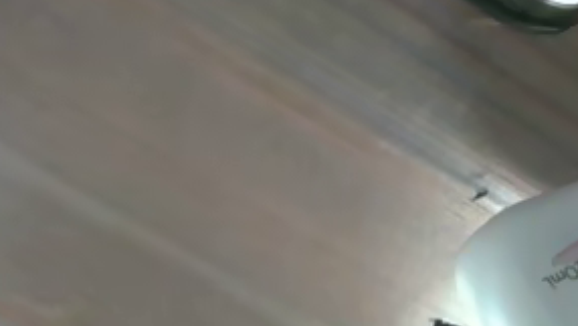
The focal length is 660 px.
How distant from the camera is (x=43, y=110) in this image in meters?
0.199

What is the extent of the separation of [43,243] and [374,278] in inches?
4.30

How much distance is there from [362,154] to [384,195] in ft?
0.047

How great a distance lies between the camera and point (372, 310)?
21.1 centimetres

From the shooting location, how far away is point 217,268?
0.217 m

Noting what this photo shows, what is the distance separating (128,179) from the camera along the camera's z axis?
20.6cm

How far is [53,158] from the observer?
208 millimetres

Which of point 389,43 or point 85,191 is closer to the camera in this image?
point 389,43

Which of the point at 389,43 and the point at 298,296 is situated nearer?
the point at 389,43

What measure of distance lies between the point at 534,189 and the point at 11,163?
0.157 m

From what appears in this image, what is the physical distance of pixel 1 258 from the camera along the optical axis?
23.6 cm

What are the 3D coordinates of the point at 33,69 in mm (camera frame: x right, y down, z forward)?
(-71, -26, 193)

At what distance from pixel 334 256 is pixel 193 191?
47 mm

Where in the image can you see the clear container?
(35, 71)

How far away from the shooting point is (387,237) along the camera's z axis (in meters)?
0.195

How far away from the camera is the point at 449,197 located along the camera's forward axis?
0.183 metres

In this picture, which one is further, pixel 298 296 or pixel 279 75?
pixel 298 296

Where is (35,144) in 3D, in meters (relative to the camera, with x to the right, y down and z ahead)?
(-0.075, -0.006, 0.207)
